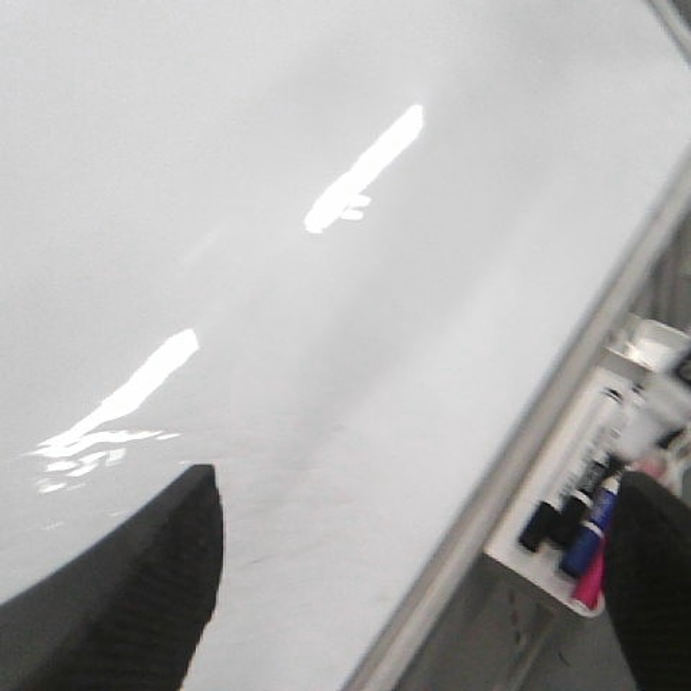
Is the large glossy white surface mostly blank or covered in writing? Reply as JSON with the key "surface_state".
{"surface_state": "mostly blank"}
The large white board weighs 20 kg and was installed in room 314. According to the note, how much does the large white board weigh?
20 kg
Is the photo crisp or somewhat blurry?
Somewhat blurry
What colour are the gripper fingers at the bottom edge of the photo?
The gripper fingers are black.
How far do the arm's fingertips sit from the whiteboard @ 242,288? Roughly is fine. Write numbers in words.
nineteen centimetres
